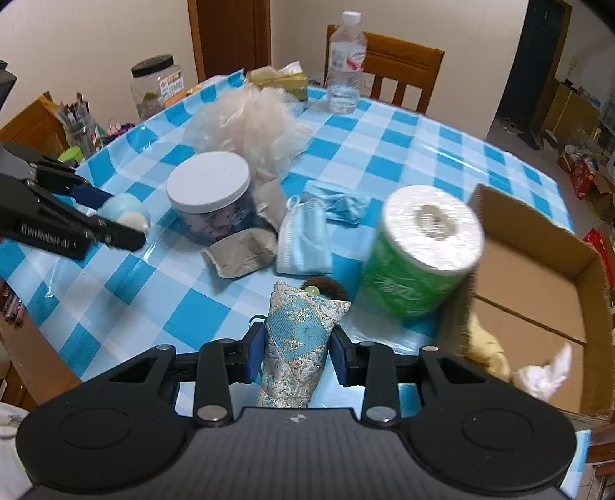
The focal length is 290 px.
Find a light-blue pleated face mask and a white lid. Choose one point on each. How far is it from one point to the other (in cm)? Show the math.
Light-blue pleated face mask: at (304, 252), depth ≈ 30.0 cm
White lid: at (212, 179), depth ≈ 29.4 cm
Offset across the image ≈ 12.8 cm
Depth offset = 30.0 - 29.4 = 0.6 cm
Total distance = √(offset across the image² + depth offset²) = √(12.8² + 0.6²) = 12.8 cm
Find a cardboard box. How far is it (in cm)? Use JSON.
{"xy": [537, 289], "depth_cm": 28.2}
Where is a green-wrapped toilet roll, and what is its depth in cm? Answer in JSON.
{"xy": [428, 244], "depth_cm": 21.1}
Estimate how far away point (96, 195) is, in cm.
19.0
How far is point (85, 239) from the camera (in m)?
0.125
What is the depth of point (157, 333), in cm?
26.4
